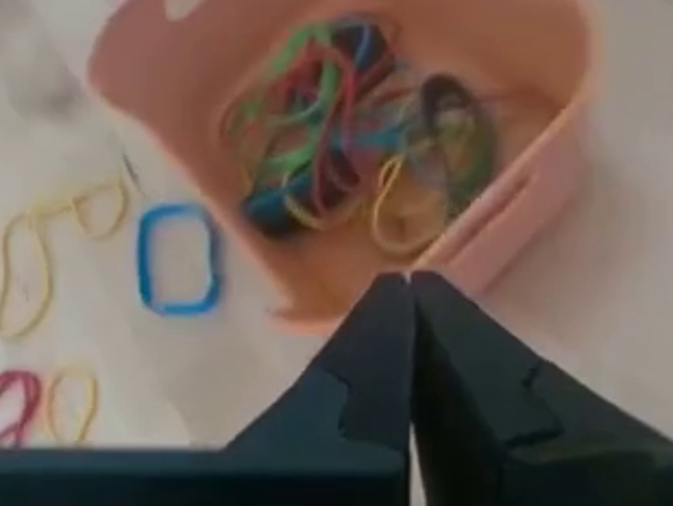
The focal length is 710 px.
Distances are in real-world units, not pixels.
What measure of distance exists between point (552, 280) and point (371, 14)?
0.550ft

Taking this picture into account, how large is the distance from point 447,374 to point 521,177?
0.149 meters

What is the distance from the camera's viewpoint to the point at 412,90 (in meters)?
0.326

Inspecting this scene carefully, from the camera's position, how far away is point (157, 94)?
343 mm

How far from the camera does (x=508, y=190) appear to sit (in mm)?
217

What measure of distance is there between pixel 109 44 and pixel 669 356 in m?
0.266

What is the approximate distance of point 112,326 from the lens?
1.182ft

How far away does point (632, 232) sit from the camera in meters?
0.268

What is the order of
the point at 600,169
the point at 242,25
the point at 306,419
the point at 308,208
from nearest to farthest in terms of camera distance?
1. the point at 306,419
2. the point at 600,169
3. the point at 308,208
4. the point at 242,25

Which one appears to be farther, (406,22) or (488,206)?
(406,22)

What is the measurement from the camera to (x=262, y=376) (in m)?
0.313

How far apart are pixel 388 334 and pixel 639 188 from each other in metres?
0.220

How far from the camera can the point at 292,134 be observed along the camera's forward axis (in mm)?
336

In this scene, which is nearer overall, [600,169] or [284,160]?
[600,169]

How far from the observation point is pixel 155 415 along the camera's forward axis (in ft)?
1.079

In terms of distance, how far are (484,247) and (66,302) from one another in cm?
23.9

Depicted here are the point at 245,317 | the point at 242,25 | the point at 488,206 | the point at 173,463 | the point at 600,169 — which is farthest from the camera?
the point at 242,25

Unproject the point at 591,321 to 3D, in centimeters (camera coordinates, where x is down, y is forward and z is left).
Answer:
(2.5, 26.3, -9.4)

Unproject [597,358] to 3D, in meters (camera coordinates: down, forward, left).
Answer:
(0.038, 0.258, -0.094)

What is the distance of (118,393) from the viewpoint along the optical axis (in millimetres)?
343

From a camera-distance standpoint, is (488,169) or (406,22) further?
(406,22)

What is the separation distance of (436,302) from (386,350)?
18 mm

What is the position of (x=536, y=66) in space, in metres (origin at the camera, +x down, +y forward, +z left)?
(-0.075, 0.280, -0.080)
